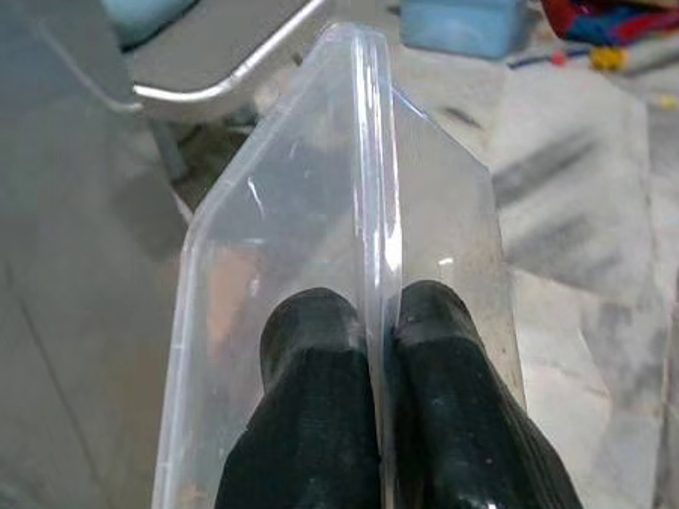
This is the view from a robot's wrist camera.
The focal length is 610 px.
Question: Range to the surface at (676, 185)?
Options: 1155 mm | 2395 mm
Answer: 1155 mm

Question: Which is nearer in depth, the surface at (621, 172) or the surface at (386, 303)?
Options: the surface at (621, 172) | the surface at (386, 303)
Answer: the surface at (386, 303)

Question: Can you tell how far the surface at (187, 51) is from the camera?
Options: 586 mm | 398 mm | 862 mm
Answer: 862 mm

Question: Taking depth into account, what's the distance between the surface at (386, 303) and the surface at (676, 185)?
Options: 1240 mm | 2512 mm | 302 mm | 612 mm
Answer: 1240 mm

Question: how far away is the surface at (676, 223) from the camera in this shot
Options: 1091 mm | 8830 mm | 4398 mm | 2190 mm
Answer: 1091 mm

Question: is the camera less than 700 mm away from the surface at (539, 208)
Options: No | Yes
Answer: No

